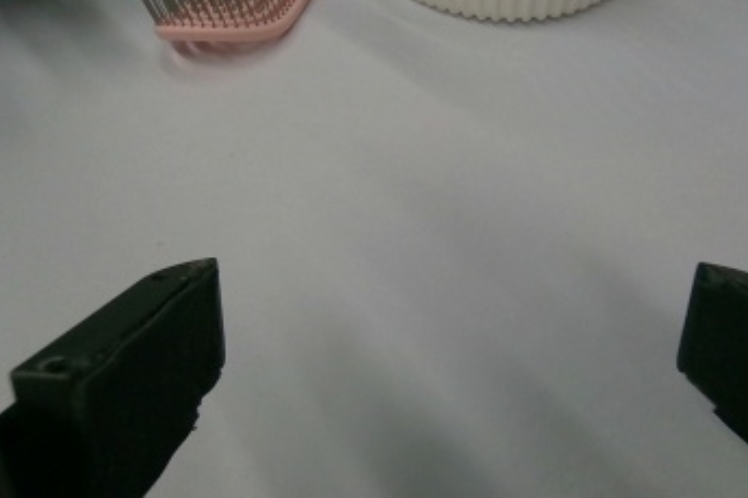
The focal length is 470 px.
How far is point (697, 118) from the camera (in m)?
0.179
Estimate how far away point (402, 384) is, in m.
0.135
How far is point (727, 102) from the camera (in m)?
0.181
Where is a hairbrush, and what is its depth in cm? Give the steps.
Location: (207, 9)
Edge pixels: (148, 9), (302, 9)
Apparent size = 302 - 148 = 154 px
Physical size ≈ 8.5 cm
Distance = focal length × physical size / apparent size = 470 × 8.5 / 154 = 25.9 cm
